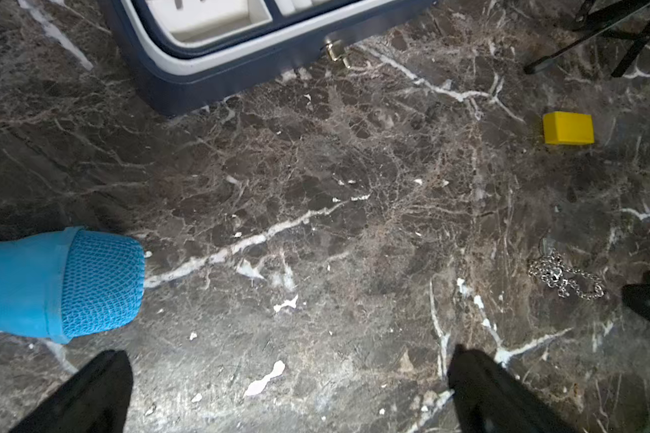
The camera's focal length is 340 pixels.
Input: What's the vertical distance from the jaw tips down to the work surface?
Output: The drop is 5.0 in.
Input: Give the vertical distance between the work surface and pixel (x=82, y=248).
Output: Its height is 1.6 in.
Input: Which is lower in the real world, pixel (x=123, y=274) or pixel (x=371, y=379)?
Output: It's pixel (x=371, y=379).
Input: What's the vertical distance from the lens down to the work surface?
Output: The camera is at 8.7 in.
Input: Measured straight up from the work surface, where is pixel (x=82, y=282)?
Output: Its height is 1.8 in.
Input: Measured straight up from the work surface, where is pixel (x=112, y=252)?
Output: It's 1.6 in up.
